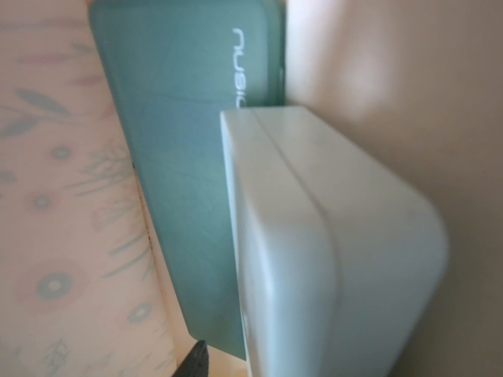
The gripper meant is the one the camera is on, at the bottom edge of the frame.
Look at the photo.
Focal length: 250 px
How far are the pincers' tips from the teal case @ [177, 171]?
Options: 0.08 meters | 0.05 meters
0.08 meters
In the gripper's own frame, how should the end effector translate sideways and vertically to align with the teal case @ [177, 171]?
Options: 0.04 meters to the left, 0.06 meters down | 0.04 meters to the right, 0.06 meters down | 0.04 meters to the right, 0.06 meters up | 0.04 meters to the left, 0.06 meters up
0.04 meters to the left, 0.06 meters up
